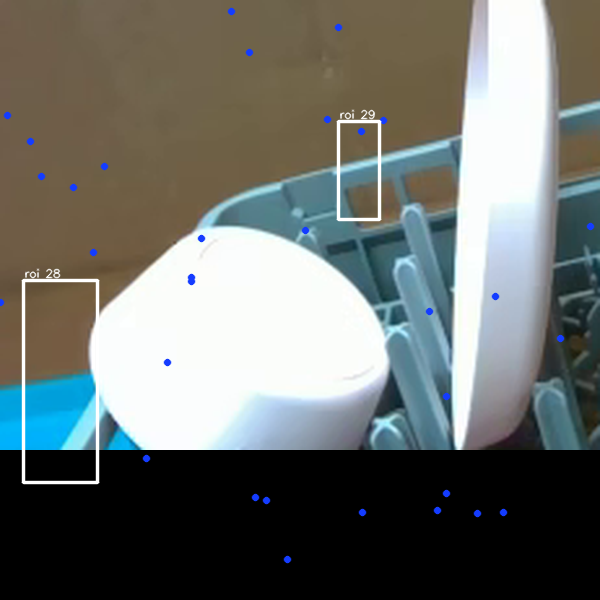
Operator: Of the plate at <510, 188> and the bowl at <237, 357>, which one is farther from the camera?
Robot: The bowl
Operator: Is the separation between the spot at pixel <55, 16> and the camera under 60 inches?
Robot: Yep
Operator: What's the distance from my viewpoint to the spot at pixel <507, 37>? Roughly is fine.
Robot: Approx. 10 inches
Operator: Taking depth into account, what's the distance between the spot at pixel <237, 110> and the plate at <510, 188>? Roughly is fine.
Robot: Approx. 17 inches
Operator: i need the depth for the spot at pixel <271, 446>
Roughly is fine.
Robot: Approx. 12 inches
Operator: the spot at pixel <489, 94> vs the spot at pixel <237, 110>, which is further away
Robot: The spot at pixel <237, 110>
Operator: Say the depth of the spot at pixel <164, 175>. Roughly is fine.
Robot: Approx. 27 inches
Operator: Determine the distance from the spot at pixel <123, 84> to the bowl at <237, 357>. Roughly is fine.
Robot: Approx. 15 inches
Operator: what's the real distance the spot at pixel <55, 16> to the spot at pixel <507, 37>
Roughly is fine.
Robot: Approx. 18 inches
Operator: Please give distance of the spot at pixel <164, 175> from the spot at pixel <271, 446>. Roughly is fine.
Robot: Approx. 16 inches
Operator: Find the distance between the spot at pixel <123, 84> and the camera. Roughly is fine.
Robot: Approx. 26 inches
